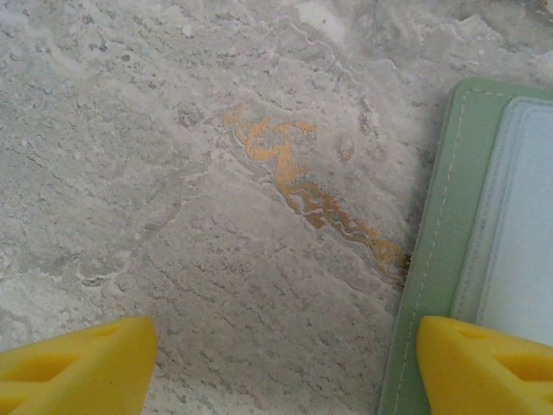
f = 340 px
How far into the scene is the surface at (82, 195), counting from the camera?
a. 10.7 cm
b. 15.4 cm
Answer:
a.
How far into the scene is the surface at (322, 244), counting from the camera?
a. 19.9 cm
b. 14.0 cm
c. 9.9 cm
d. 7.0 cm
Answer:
c.
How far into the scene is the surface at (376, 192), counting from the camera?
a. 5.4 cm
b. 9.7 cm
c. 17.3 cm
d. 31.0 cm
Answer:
b.
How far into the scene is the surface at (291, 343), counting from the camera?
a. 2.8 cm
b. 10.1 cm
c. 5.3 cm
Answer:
b.
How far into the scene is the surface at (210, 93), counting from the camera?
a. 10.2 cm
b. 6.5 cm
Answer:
a.
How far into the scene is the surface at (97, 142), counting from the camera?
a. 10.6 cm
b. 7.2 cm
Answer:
a.
